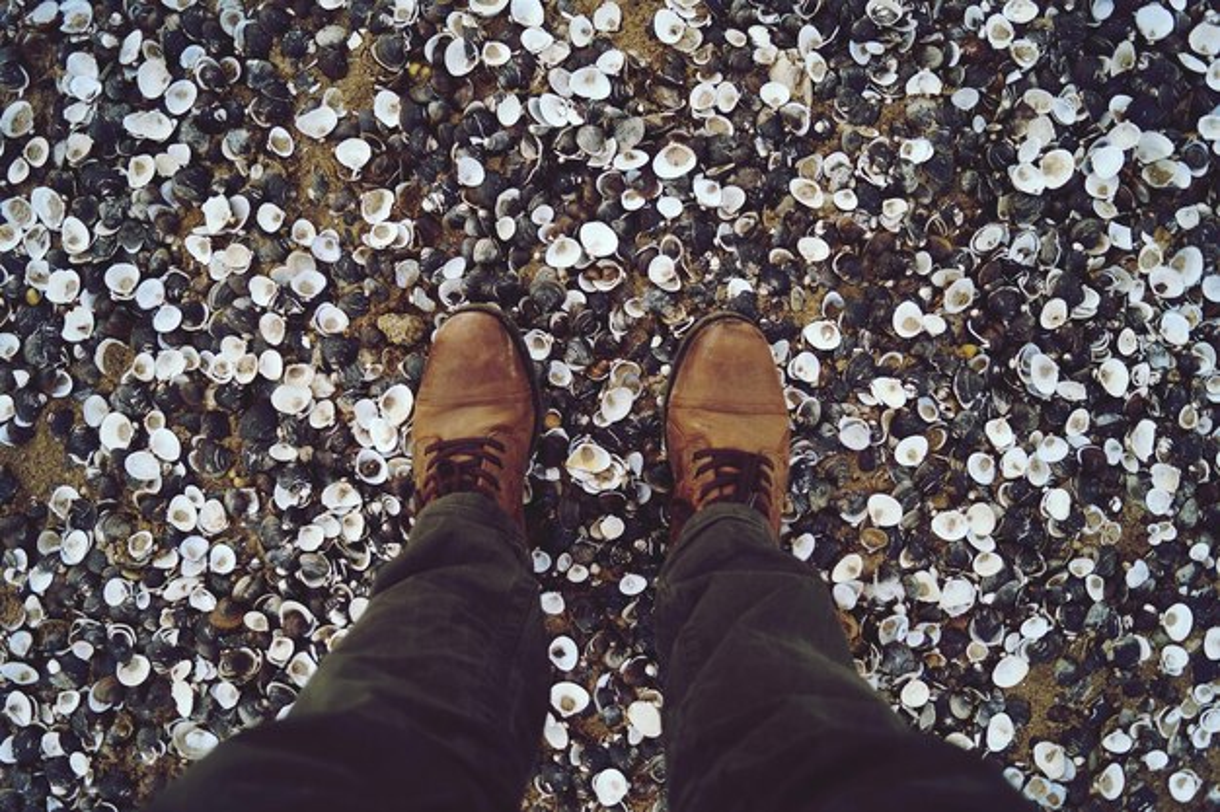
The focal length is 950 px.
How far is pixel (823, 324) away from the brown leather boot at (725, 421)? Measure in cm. Somewhere around 12.3 cm.
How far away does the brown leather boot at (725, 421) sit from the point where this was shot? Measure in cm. 80.5 cm or so.
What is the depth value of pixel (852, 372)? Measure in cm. Somewhere near 82.6 cm.
